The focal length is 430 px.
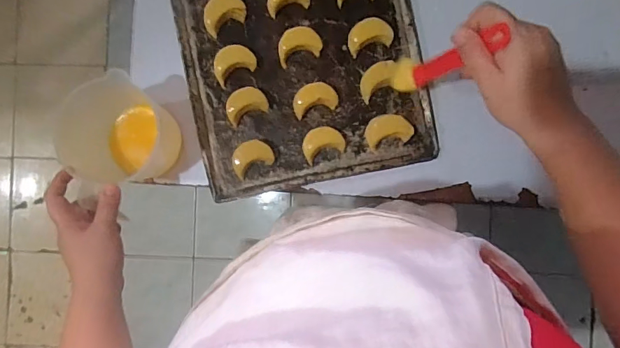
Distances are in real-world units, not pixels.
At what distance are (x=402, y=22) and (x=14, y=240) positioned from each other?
57.88 inches

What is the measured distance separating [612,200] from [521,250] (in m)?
0.28

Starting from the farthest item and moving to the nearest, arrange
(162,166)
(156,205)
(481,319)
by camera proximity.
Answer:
(156,205) > (162,166) > (481,319)

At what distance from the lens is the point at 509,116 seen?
1.270 ft

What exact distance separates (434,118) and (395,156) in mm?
79

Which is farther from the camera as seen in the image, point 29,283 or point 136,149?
point 29,283

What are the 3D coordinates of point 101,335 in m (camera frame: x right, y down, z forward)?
(-0.210, 0.162, 0.437)

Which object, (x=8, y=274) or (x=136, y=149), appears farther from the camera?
(x=8, y=274)

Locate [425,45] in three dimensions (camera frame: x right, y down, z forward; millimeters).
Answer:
(167, -186, 627)

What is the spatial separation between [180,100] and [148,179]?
0.12 meters

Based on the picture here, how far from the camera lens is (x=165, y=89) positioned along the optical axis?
623 millimetres

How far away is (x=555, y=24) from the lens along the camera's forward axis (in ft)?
2.08

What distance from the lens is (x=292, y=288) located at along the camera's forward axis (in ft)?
0.94

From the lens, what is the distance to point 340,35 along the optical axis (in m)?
0.64

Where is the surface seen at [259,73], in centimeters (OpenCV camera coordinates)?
(-7.3, -14.7, 63.5)

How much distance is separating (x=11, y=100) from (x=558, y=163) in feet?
5.53

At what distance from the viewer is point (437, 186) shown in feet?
2.05

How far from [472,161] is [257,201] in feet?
3.04

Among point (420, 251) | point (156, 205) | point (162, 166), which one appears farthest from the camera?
point (156, 205)

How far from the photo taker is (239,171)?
61.3 centimetres

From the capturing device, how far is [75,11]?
1.46 m

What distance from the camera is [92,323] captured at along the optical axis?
0.43 meters

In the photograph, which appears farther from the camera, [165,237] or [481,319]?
[165,237]
